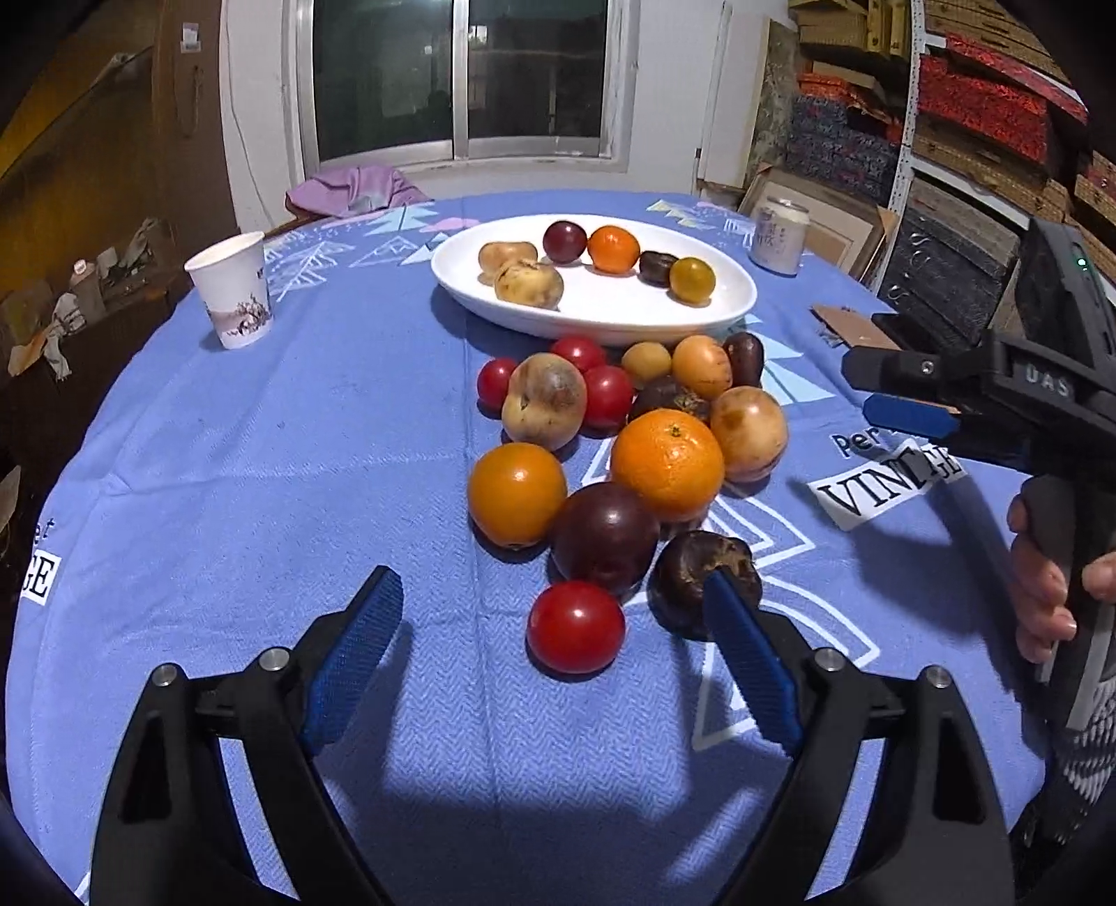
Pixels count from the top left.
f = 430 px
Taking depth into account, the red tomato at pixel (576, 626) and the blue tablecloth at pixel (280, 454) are 177 millimeters apart.
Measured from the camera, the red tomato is 119 millimeters away.
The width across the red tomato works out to 30 millimeters.
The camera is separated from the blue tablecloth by 195 millimeters.
